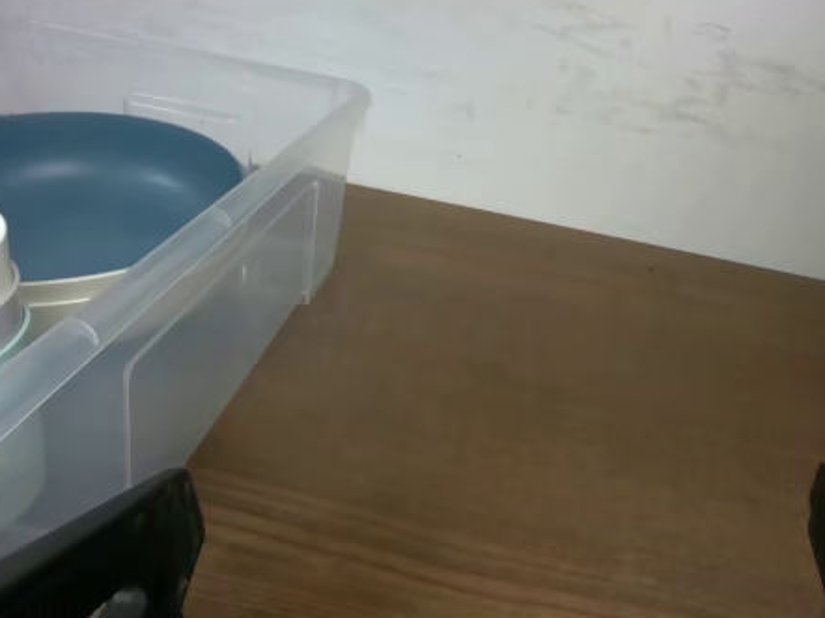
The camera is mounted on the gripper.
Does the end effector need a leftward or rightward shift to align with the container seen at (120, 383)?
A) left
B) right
A)
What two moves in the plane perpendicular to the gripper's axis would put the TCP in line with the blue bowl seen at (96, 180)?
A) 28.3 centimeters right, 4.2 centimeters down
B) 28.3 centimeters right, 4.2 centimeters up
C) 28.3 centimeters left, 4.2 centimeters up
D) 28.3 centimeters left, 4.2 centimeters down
D)
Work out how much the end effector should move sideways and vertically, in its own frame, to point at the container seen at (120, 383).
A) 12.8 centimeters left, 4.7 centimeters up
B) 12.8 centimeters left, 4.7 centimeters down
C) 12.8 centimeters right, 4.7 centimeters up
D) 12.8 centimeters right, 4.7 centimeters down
B)
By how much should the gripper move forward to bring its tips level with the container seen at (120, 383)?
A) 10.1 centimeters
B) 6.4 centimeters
A)
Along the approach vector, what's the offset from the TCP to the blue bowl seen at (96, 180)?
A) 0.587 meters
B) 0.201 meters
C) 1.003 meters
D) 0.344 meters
D)
